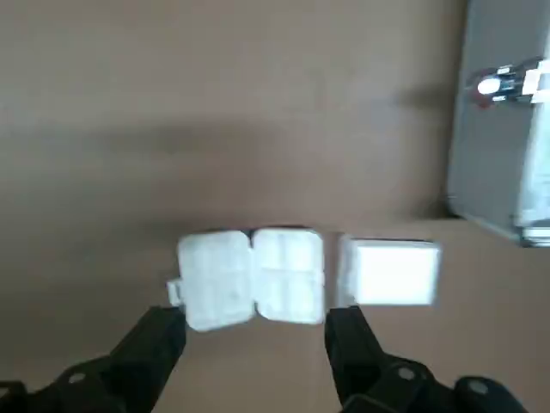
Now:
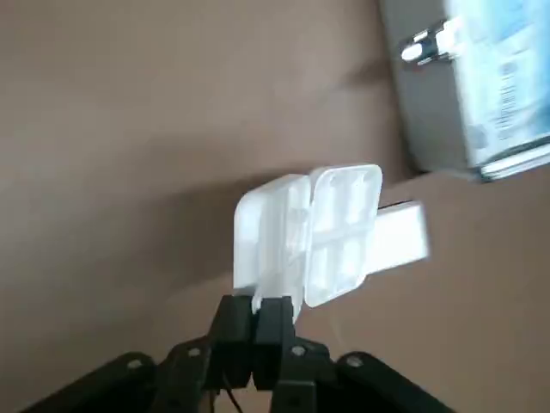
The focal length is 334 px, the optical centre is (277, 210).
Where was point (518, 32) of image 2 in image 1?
out of view
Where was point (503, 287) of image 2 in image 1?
[496, 359]
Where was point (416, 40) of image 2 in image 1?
[498, 74]
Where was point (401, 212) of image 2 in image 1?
[414, 250]
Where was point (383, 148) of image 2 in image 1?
[419, 178]
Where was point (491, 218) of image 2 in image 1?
[506, 285]
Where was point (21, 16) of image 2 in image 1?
out of view
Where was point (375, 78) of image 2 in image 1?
[434, 103]
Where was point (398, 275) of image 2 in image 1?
[392, 313]
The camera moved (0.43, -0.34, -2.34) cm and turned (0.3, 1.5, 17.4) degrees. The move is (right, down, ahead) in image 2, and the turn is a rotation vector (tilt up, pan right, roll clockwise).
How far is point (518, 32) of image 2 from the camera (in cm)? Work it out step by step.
In image 1: out of view, so can't triangulate
Depth ≈ 27.9 cm
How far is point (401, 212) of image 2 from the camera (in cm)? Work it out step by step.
In image 1: (414, 250)
Lens distortion: small
With the camera's turn undone = (414, 250) rotated by (-0.3, -1.5, -17.4) degrees = (410, 210)
Shift in x = 410 − 401 = 9 px, too small to triangulate
Depth ≈ 38.8 cm
